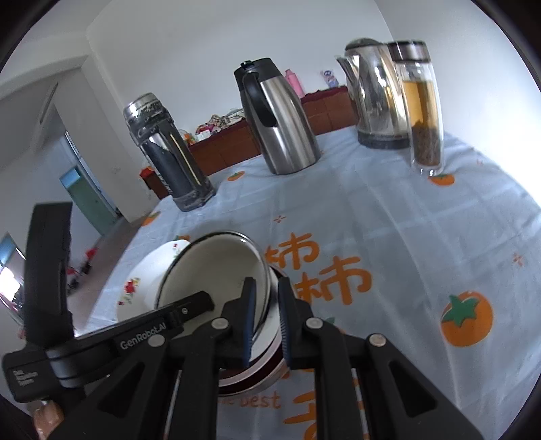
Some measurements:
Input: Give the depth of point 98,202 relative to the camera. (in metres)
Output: 4.559 m or so.
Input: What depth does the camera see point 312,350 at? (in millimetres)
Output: Roughly 68 mm.
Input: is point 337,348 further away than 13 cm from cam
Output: No
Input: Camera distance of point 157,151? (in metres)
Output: About 0.419 m.
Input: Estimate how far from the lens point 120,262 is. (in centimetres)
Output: That's 50.4 cm.
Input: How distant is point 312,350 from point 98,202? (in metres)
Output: Roughly 6.680 m.
